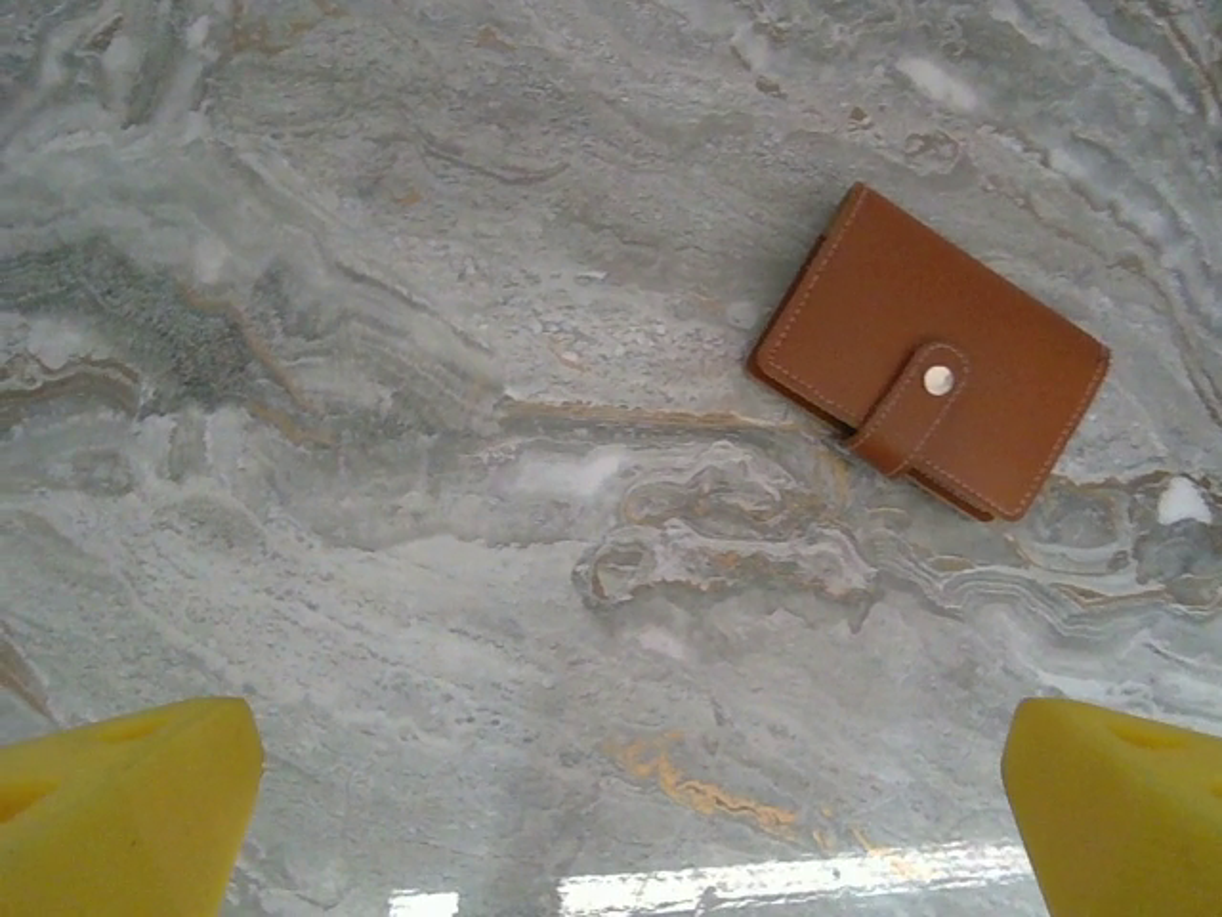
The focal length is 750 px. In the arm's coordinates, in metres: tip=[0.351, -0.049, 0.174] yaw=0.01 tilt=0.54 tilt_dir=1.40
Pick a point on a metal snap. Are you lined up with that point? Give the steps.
Metal snap: at (940, 381)
Going straight down, the gripper lands at: (580, 602)
Offset right in the picture ~ 0.115 m
Offset up in the picture ~ 0.072 m
Picture right, in the arm's axes = (cos(yaw), sin(yaw)) = (cos(0.01), sin(0.01)) = (1.000, 0.010)
Picture up, in the arm's axes = (-sin(yaw), cos(yaw)) = (-0.010, 1.000)
Move = offset right * picture right + offset up * picture up = 0.115 * (1.000, 0.010) + 0.072 * (-0.010, 1.000) = (0.114, 0.073) m
Goal = tip + move = (0.351, -0.049) + (0.114, 0.073) = (0.465, 0.024) m
Length of the move = sqrt(0.114**2 + 0.073**2) = 0.135 m
Lined up (within 0.02 m)? 0.135 >= 0.02, so no
